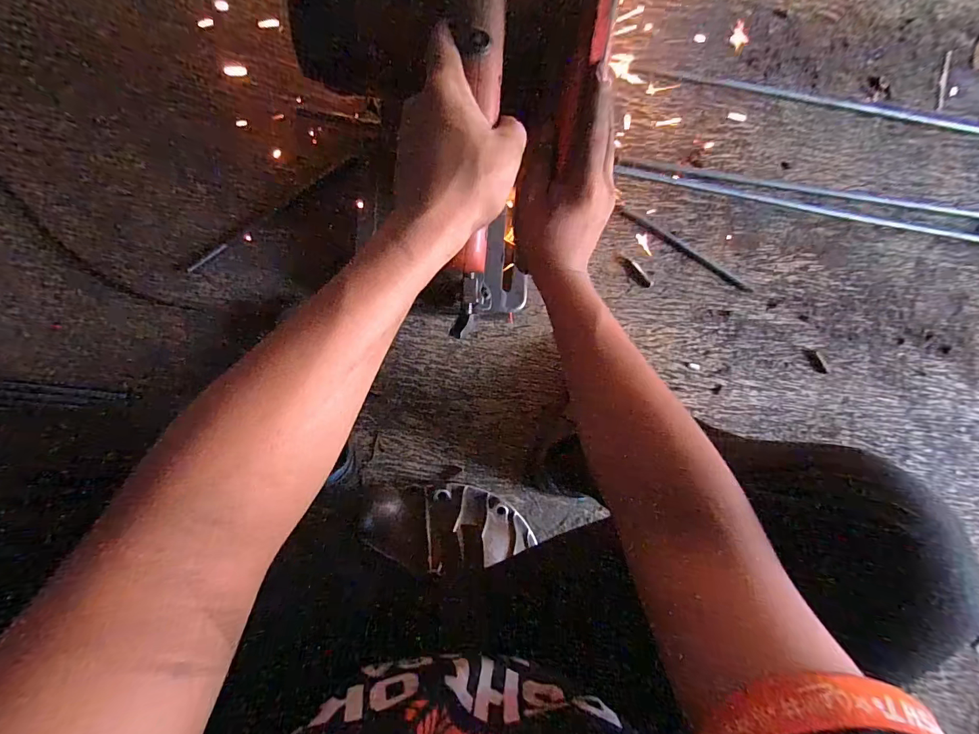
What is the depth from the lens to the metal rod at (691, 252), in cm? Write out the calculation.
Edge pixels: (616, 206), (751, 291)
True span across the view ≈ 27.6 cm
Span in the image = √((751 - 616)² + (291 - 206)²) = 160 px
Focal length ≈ 420 px
Distance = focal length · true span / span in the image = 420 · 27.6 / 160 = 72.5 cm
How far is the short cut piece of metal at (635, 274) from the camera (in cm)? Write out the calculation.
Edge pixels: (621, 255), (648, 288)
True span across the view ≈ 7.1 cm
Span in the image = √((648 - 621)² + (288 - 255)²) = 43 px
Distance = focal length · true span / span in the image = 420 · 7.1 / 43 = 69.3 cm
